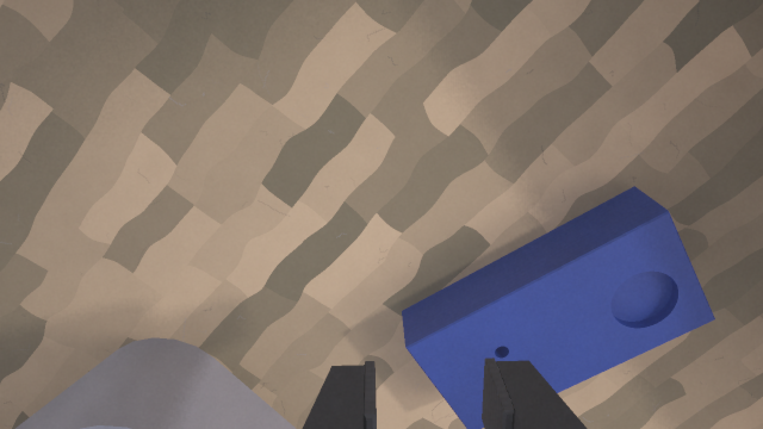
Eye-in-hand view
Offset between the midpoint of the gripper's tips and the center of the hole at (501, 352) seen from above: 4.1 cm
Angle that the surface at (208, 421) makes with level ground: 90 deg
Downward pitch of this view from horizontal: 67 deg
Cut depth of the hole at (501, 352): 0.4 cm
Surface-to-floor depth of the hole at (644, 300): 0.4 cm
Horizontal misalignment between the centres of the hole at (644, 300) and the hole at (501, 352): 4.7 cm
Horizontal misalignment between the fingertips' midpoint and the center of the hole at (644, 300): 7.3 cm
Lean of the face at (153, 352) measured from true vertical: 0 deg
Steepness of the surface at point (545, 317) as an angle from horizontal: 0 deg
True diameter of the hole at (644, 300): 2.1 cm
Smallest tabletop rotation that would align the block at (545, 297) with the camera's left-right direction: 32 deg
